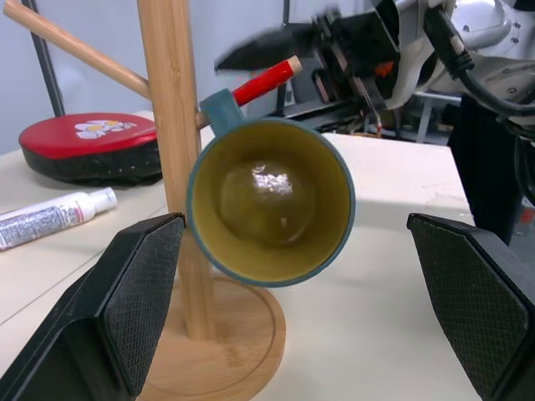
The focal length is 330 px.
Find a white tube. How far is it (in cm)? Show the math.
Position in the image: (50, 219)
Opposite edges: (50, 199), (60, 230)
Apparent size = √((60 - 50)² + (230 - 199)²) = 33 px
Real size ≈ 3.9 cm
Depth = focal length · real size / apparent size = 330 · 3.9 / 33 = 39.0 cm
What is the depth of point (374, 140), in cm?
73.2
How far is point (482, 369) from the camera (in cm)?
6.7
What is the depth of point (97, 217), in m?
0.416
